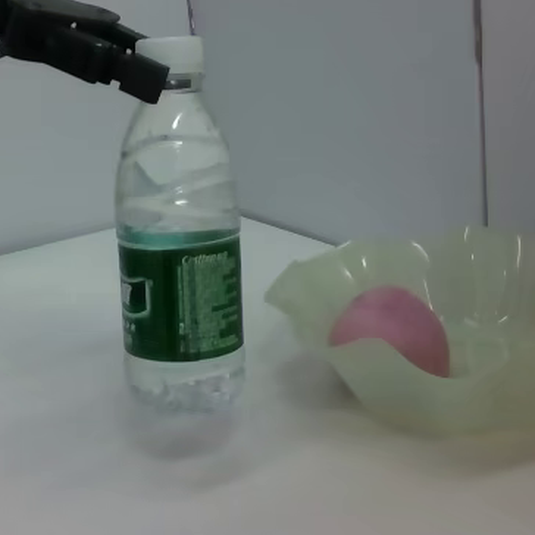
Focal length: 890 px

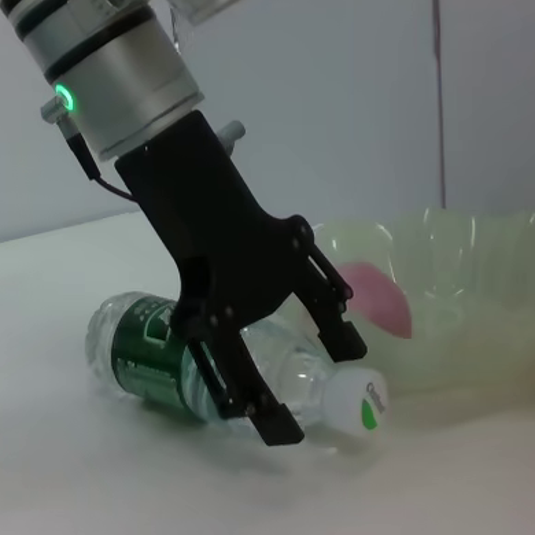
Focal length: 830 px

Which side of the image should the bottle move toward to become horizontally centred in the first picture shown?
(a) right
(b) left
(a) right
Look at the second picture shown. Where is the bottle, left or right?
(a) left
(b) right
(a) left
